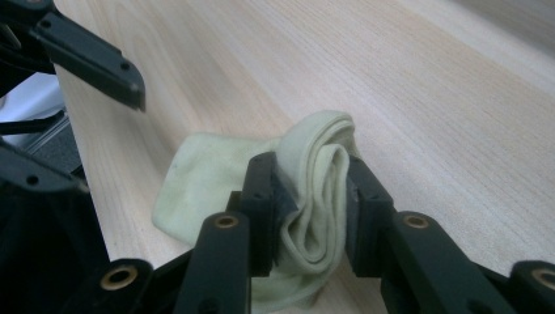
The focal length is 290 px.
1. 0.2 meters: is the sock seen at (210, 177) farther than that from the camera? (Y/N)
N
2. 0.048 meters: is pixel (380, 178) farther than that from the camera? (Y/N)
Y
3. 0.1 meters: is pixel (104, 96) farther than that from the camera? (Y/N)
Y
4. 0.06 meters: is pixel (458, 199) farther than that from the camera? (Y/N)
Y
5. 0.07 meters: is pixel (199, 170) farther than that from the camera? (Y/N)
Y
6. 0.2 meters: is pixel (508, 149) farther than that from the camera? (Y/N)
N
